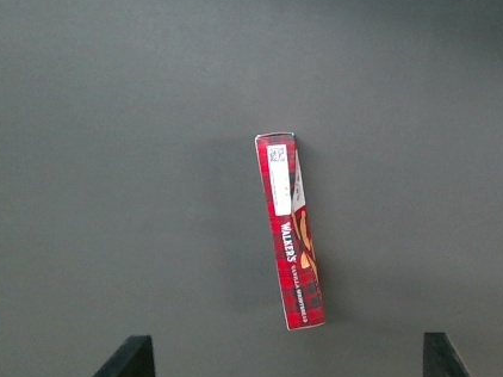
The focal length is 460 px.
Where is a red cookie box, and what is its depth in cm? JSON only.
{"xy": [293, 232], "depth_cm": 49.0}
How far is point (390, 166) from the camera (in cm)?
58.5
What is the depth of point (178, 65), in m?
0.564
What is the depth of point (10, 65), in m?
0.558
